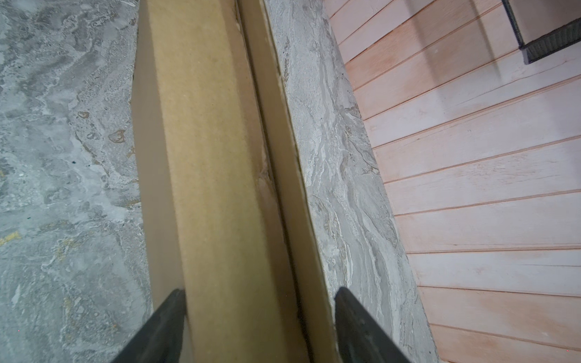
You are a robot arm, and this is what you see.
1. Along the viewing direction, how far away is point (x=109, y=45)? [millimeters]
I'd say 224mm.
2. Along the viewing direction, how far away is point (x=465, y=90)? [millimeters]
I'd say 451mm.
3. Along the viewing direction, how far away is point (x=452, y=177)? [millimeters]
I'd say 485mm.
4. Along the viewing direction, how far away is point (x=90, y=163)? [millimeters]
I'd say 195mm.
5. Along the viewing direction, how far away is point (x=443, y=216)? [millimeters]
I'd say 503mm.
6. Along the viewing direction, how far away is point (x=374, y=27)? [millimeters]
I'd say 524mm.
